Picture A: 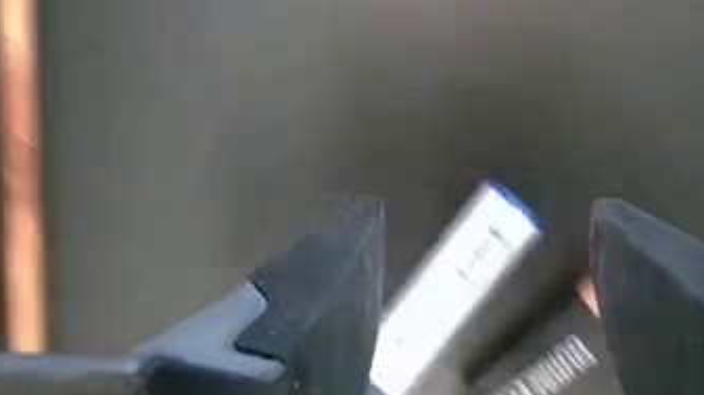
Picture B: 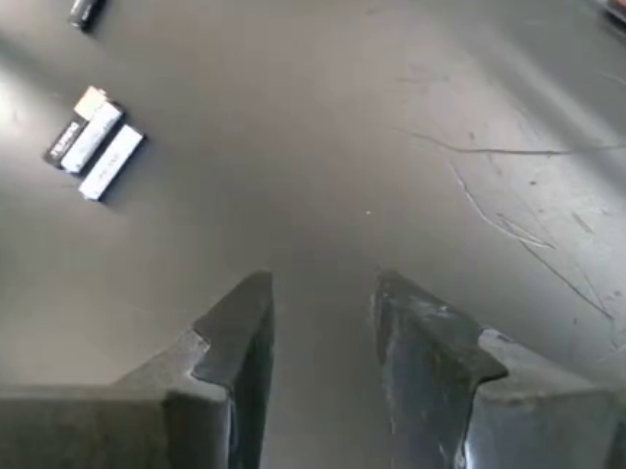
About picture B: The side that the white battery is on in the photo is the left.
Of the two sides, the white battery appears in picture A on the right.
